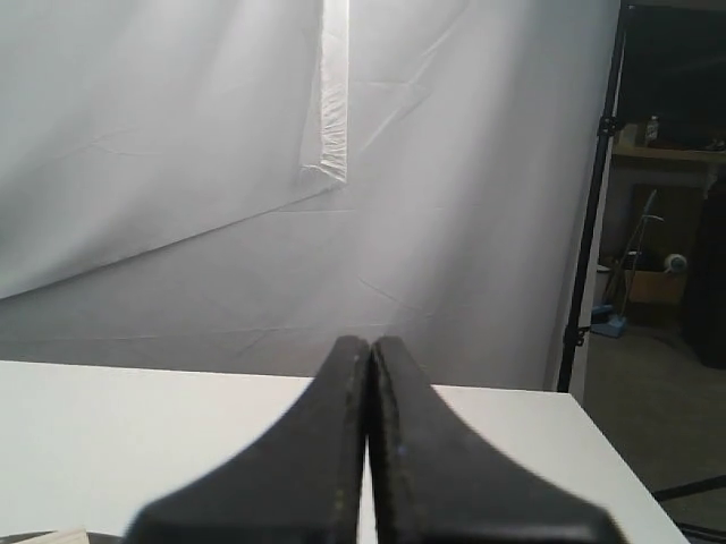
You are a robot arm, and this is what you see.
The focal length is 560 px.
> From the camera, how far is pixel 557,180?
1109 mm
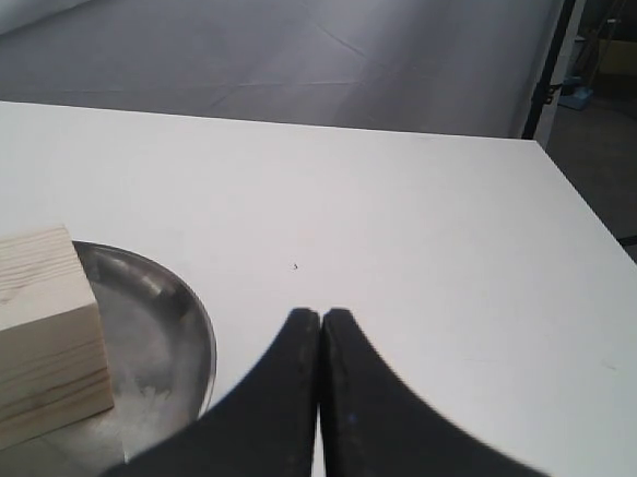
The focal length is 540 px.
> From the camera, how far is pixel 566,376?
360 mm
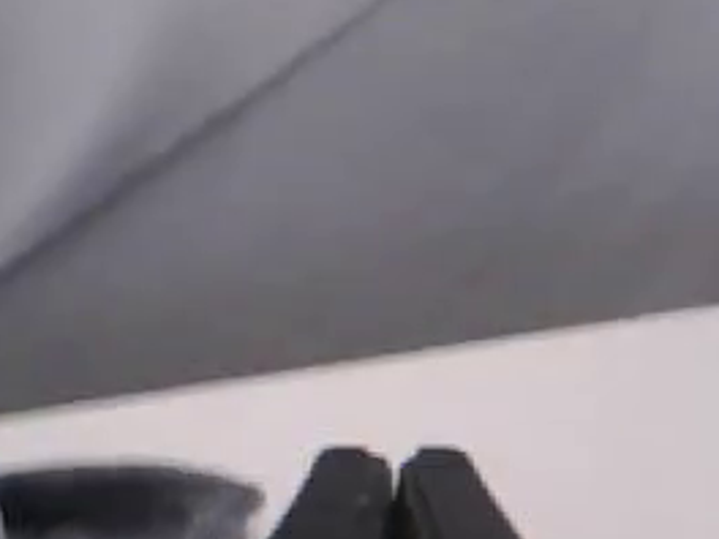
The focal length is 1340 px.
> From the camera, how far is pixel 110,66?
1162 mm
